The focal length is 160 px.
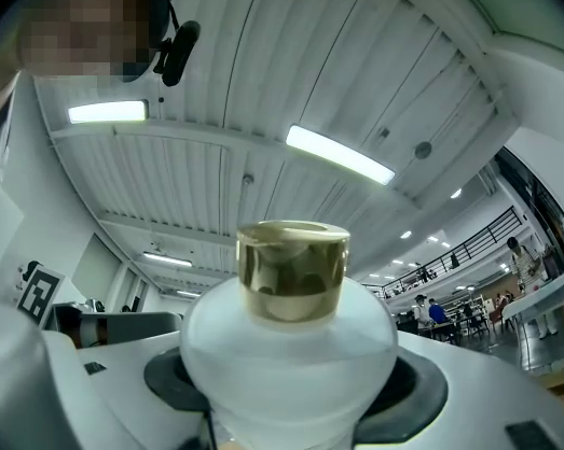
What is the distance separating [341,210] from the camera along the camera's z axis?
2433 mm

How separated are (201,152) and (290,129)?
1132 mm

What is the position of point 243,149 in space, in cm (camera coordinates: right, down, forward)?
(-39.3, -77.1, 157.8)

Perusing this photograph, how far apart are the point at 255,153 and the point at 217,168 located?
532 millimetres

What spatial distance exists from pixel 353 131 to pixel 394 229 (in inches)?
72.06

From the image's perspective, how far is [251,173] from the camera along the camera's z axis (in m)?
1.998

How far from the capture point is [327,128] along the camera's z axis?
1535 mm

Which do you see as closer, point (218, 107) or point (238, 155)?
point (218, 107)

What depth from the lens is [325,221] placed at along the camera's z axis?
2647mm

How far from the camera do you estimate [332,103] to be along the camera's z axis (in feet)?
4.391

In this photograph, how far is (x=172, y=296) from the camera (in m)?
5.278

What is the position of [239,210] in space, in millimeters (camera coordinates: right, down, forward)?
(-653, -231, 2508)

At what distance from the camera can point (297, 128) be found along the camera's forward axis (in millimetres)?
1259

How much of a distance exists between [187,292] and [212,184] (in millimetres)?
4980

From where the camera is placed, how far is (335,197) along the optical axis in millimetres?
2249

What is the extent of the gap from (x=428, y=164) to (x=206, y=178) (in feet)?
9.639

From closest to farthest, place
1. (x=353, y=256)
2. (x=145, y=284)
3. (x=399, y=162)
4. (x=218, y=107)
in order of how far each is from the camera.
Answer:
1. (x=218, y=107)
2. (x=399, y=162)
3. (x=353, y=256)
4. (x=145, y=284)

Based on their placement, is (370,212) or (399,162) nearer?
(399,162)

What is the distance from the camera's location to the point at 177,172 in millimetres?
1971

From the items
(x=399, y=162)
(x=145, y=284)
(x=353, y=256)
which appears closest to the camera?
(x=399, y=162)

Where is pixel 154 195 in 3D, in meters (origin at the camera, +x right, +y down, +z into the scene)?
(-2.021, -0.513, 2.252)

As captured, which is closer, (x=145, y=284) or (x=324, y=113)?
(x=324, y=113)

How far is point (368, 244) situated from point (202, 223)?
319.3 centimetres
